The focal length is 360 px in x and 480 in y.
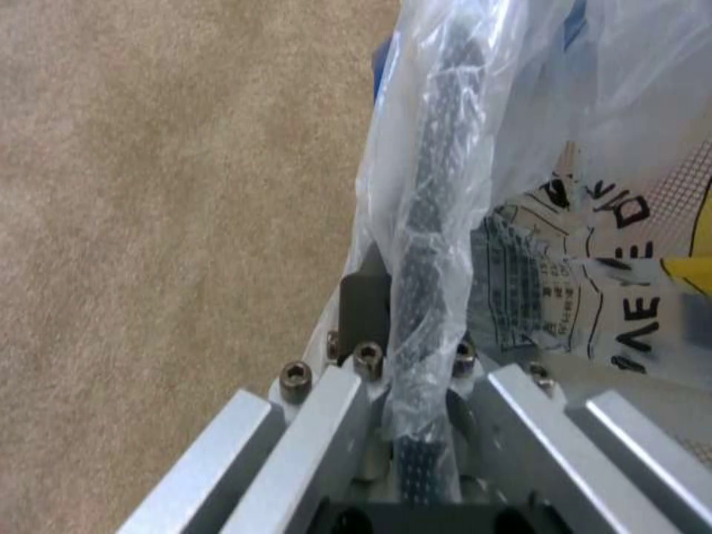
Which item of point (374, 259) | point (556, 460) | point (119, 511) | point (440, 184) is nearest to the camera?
point (556, 460)

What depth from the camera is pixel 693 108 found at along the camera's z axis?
0.588 feet

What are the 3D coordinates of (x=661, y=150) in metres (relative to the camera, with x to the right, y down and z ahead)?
(0.168, -0.049, 0.195)

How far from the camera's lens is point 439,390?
93 mm

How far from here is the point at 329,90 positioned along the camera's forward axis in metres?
0.52

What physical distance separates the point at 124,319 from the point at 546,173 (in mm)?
404

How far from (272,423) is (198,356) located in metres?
0.34

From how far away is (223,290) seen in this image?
1.344ft

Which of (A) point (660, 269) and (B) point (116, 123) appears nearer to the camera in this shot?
(A) point (660, 269)

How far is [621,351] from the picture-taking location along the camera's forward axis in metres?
0.23

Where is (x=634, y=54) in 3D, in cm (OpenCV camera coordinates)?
(13.9, -8.1, 17.8)

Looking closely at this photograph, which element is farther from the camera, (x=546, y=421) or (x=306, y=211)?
(x=306, y=211)

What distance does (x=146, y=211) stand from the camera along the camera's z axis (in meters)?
0.41

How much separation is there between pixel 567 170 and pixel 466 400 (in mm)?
183

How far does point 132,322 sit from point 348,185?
281 mm

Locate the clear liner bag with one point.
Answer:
(430, 244)

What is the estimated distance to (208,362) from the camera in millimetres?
388

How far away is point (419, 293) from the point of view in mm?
98
